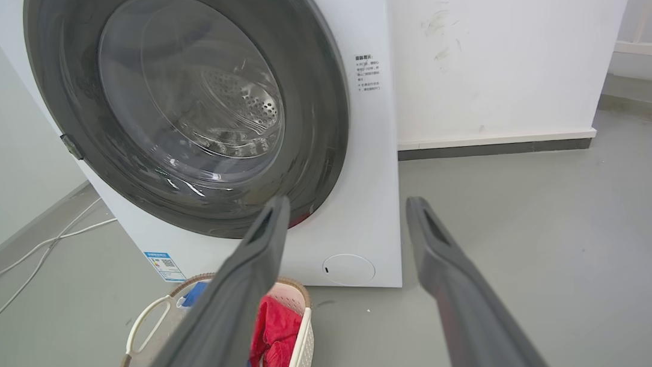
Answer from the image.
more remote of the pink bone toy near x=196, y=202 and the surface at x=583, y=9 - No pink bone toy visible
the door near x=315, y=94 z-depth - 38.1 centimeters
